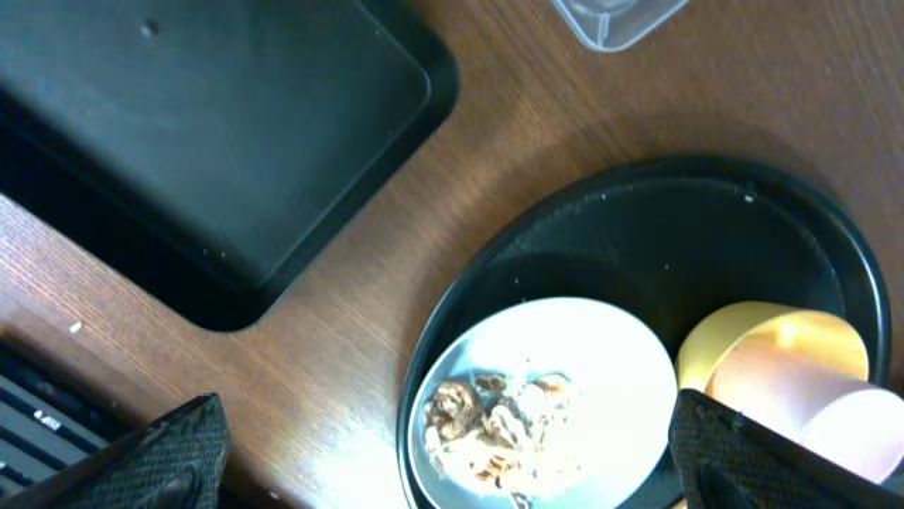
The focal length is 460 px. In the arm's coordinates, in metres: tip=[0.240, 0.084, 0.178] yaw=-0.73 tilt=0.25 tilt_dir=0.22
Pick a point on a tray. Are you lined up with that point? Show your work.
Tray: pixel (682, 235)
Going straight down, the gripper lands at: (405, 233)
Offset right in the picture ~ 0.183 m
Offset up in the picture ~ -0.005 m
Picture right, in the arm's axes = (cos(yaw), sin(yaw)) = (cos(-0.73), sin(-0.73)) = (0.745, -0.667)
Picture up, in the arm's axes = (-sin(yaw), cos(yaw)) = (0.667, 0.745)
Move = offset right * picture right + offset up * picture up = 0.183 * (0.745, -0.667) + (-0.005) * (0.667, 0.745) = (0.133, -0.126) m
Goal = tip + move = (0.240, 0.084) + (0.133, -0.126) = (0.373, -0.042) m
Distance to move = sqrt(0.133**2 + (-0.126)**2) = 0.183 m
Lined up (within 0.02 m)? 0.183 >= 0.02, so no
